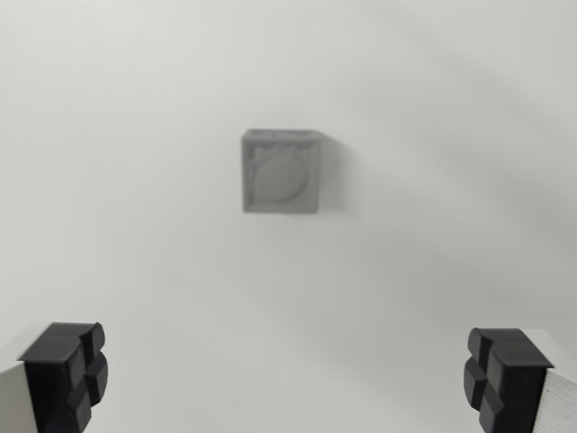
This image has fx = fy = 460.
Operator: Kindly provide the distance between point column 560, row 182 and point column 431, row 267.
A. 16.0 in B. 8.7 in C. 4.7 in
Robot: C
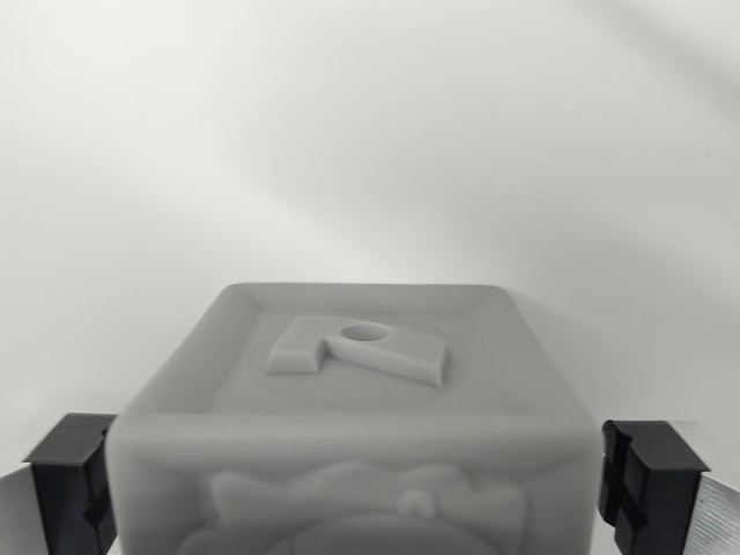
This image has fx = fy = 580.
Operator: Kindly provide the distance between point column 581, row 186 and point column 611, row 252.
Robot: 0.5 in
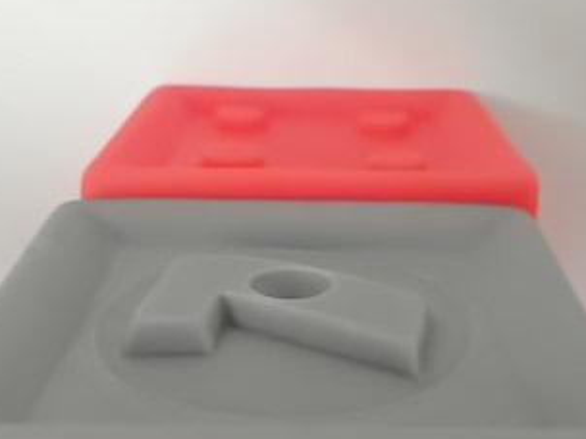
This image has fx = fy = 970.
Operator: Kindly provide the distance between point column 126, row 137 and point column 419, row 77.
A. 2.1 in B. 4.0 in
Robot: A
